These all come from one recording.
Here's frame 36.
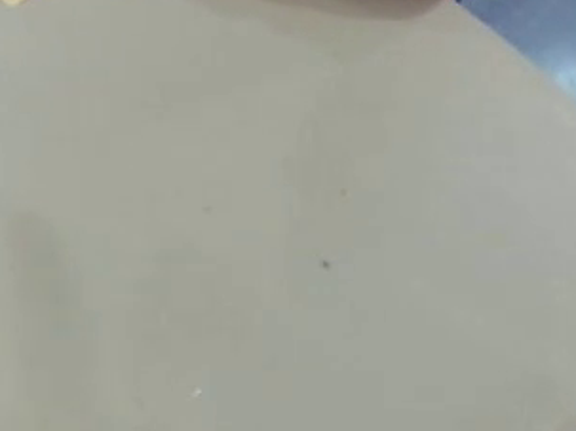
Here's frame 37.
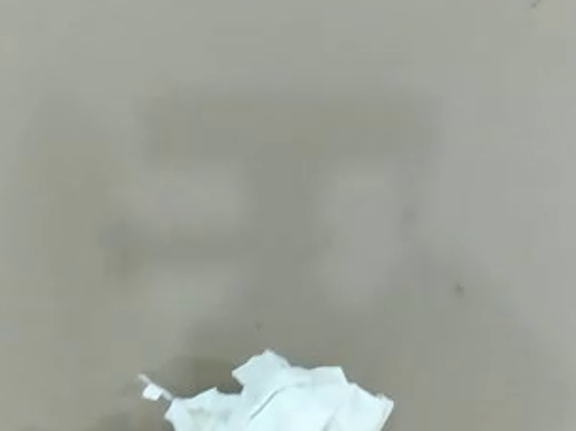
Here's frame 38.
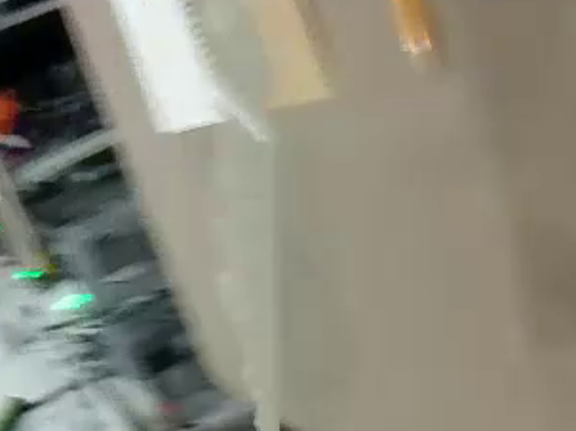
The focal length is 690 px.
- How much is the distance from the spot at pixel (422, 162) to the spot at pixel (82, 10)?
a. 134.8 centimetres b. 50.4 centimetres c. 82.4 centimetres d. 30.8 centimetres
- b
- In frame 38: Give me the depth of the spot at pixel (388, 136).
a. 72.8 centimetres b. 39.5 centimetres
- b
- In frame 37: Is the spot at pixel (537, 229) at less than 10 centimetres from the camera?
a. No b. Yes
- a
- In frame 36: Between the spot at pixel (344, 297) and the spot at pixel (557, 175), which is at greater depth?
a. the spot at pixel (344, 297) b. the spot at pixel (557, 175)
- b
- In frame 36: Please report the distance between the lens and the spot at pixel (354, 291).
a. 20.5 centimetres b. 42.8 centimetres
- b
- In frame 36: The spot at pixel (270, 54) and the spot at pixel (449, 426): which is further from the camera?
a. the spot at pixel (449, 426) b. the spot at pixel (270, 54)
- b
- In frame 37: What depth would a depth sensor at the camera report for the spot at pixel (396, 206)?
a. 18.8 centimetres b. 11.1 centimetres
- a
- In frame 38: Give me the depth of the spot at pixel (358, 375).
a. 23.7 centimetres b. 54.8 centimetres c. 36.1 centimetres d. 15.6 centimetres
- b
